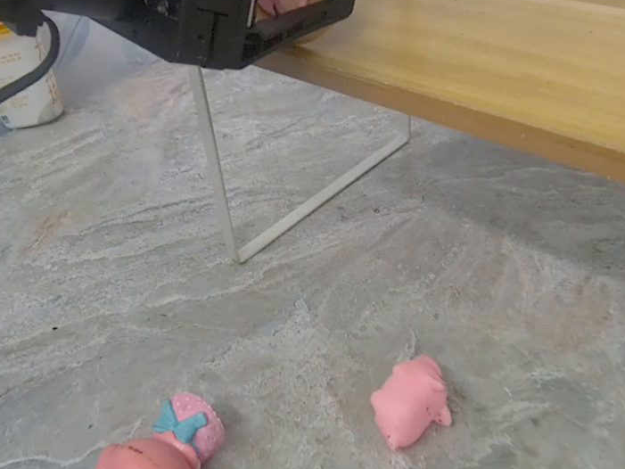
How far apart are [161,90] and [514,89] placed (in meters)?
0.521

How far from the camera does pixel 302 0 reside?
280 mm

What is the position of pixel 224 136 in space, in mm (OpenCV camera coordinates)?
(-84, -87, 586)

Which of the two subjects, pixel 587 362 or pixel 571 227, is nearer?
pixel 587 362

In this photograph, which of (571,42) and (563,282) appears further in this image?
(563,282)

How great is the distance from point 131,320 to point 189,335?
0.045 m

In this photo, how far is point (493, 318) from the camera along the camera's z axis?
1.200 feet

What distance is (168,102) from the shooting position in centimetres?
66.4

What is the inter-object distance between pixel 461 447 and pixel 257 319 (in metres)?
0.152

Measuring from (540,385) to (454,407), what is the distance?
0.050 m

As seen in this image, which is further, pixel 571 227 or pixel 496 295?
pixel 571 227

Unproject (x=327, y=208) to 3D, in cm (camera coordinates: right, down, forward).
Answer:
(1.3, -1.9, 47.6)

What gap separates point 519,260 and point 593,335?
73mm

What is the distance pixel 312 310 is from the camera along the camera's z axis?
0.391 m

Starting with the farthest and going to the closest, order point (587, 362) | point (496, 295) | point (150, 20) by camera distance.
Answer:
1. point (496, 295)
2. point (587, 362)
3. point (150, 20)

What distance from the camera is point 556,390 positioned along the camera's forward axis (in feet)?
1.047

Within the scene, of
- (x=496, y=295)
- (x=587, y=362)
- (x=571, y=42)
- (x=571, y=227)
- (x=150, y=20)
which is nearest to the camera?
(x=150, y=20)

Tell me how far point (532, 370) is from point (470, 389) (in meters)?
0.038

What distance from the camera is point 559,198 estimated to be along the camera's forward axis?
0.450 metres

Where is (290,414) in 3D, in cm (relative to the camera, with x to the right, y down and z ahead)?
(-1.2, 9.3, 33.0)

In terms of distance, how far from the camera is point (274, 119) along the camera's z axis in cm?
60.5

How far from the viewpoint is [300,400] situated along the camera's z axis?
13.26 inches

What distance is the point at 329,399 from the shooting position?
0.334 metres
